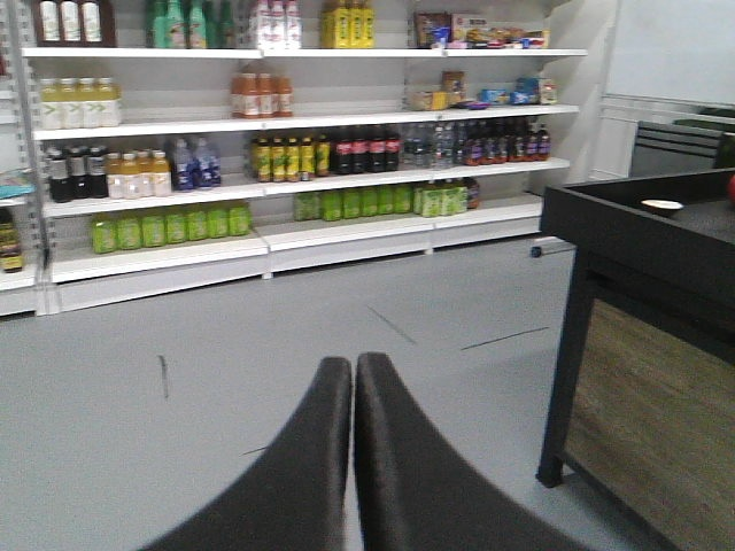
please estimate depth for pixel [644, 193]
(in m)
1.301 m
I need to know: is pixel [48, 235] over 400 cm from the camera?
no
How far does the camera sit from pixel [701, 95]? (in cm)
241.0 cm
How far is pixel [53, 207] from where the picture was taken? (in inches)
92.4 in
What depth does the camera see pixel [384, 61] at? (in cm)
306.3 cm
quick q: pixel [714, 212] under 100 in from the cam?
yes
